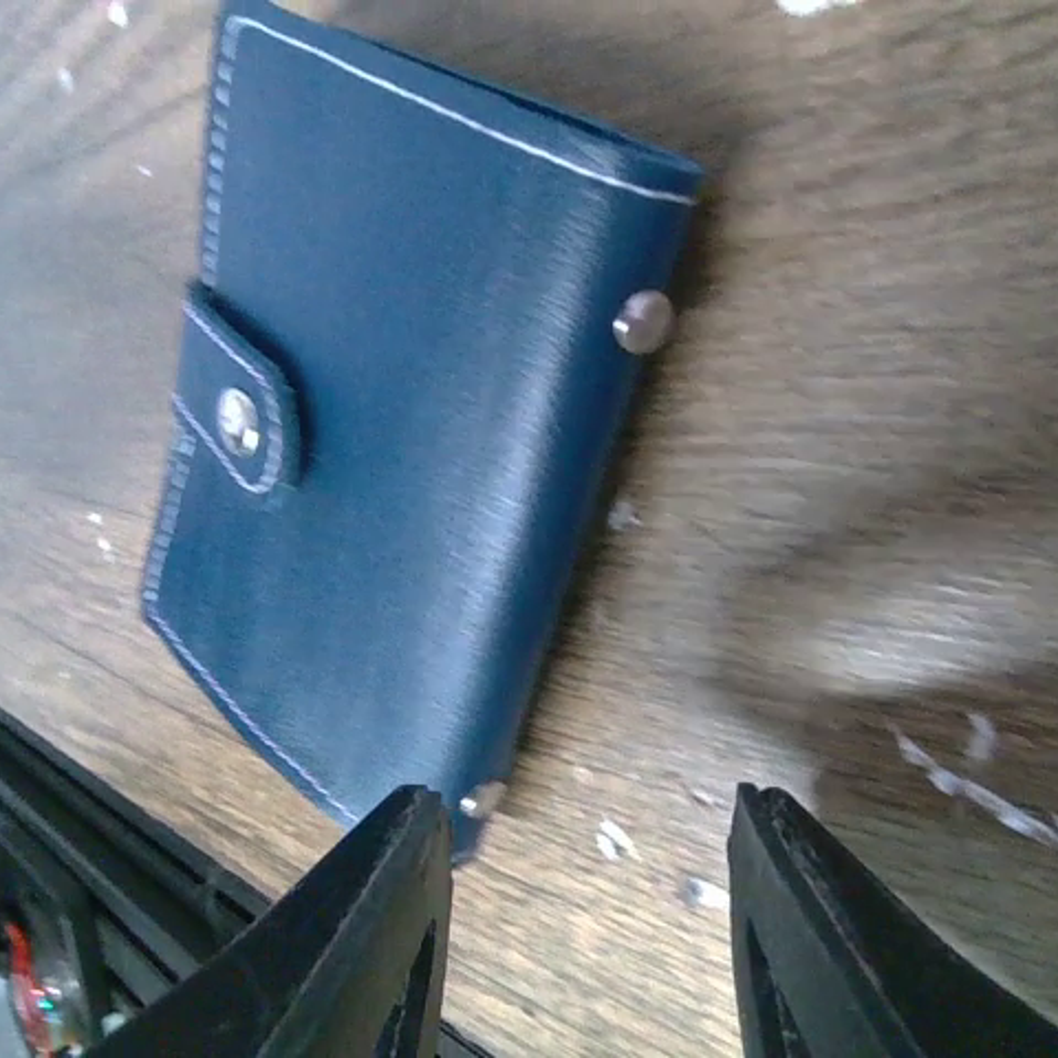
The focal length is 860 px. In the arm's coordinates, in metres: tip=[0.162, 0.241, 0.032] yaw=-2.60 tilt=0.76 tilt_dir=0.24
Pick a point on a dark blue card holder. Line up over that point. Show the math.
Dark blue card holder: pixel (408, 380)
Spot straight below the gripper: (701, 770)
Gap right in the image ≈ -0.028 m
Gap up in the image ≈ 0.050 m
Image right, in the arm's axes = (cos(yaw), sin(yaw)) = (cos(-2.60), sin(-2.60)) = (-0.857, -0.516)
Image up, in the arm's axes = (-sin(yaw), cos(yaw)) = (0.516, -0.857)
Move = gap right × image right + gap up × image up = -0.028 × (-0.857, -0.516) + 0.050 × (0.516, -0.857) = (0.050, -0.028) m
Goal = tip + move = (0.162, 0.241) + (0.050, -0.028) = (0.212, 0.213) m
Distance to move = √(0.050² + (-0.028)²) = 0.057 m
Lined up to begin with (within 0.02 m)? 0.057 ≥ 0.02, so no
